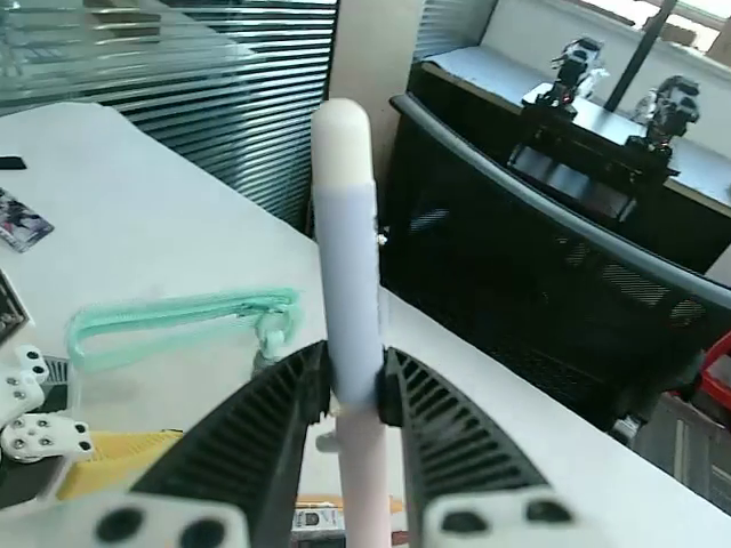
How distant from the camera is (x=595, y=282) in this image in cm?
63.4

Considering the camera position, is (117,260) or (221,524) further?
(117,260)

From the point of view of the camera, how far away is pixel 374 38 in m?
1.207

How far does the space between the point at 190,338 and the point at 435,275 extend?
1.360ft

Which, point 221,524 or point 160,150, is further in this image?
point 160,150

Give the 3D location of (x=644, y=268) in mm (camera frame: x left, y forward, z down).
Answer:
(-288, 555, -6)

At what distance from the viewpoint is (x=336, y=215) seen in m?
0.108

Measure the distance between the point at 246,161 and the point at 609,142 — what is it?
0.819 meters

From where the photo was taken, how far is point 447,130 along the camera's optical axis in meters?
0.598

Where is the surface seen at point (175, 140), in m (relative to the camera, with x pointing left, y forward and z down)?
(0.381, 0.979, -0.253)

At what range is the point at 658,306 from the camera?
0.611m

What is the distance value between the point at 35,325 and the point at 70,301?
39 mm

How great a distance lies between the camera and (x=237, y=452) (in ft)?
0.300

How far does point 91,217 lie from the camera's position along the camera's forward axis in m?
0.591

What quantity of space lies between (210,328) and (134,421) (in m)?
0.122

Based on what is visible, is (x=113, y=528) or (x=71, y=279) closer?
(x=113, y=528)

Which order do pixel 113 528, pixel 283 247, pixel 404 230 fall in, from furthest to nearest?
pixel 404 230 → pixel 283 247 → pixel 113 528

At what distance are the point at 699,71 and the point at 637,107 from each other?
0.446 m

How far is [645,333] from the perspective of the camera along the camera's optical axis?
0.653 meters

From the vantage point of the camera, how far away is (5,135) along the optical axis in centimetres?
65.5

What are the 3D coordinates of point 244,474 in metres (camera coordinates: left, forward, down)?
(0.022, 0.087, 0.034)

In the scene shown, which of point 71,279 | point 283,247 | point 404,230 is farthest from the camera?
point 404,230

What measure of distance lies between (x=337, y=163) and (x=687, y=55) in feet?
6.313
